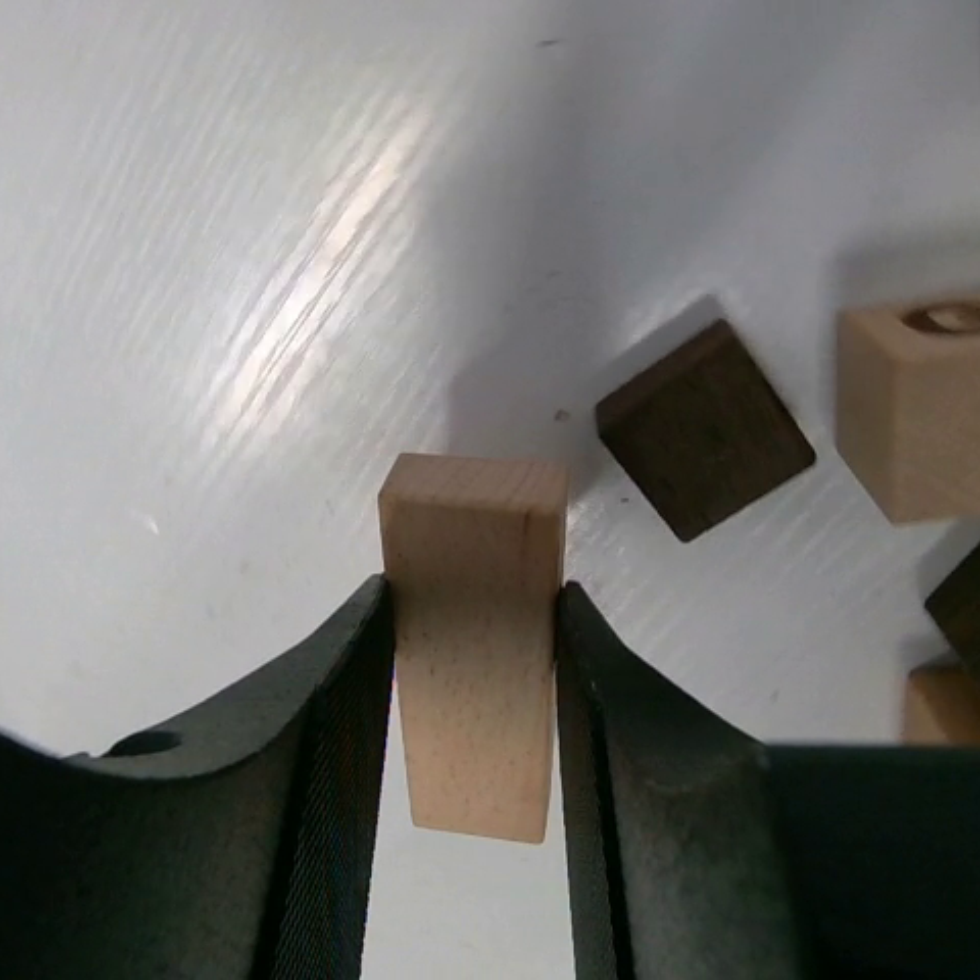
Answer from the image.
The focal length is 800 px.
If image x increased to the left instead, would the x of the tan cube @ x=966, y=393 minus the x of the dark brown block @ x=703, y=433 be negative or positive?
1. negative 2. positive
1
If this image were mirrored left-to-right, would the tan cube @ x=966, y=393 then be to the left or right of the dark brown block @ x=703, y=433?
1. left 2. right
1
